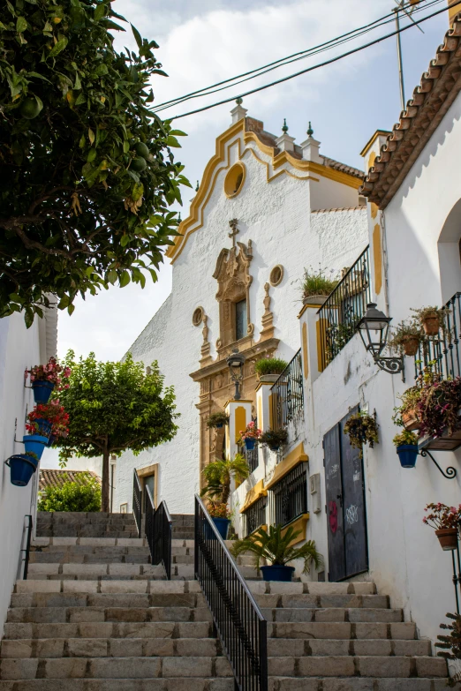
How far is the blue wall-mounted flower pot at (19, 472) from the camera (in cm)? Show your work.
Edge pixels: (21, 453), (21, 487)
Actual size: about 28.6 cm
Apparent size = 487 - 453 = 34 px
Focal length: about 860 px
Depth = focal length * actual size / apparent size = 860 * 28.6 / 34 = 723.4 cm
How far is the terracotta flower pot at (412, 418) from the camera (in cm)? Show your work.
Edge pixels: (411, 409), (410, 430)
Actual size: about 19.6 cm
Apparent size = sqrt((411 - 410)^2 + (430 - 409)^2) = 21 px
Depth = focal length * actual size / apparent size = 860 * 19.6 / 21 = 802.7 cm
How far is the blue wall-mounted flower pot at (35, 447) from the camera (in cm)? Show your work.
Edge pixels: (38, 434), (38, 460)
Actual size: about 23.7 cm
Apparent size = 460 - 434 = 26 px
Depth = focal length * actual size / apparent size = 860 * 23.7 / 26 = 783.9 cm
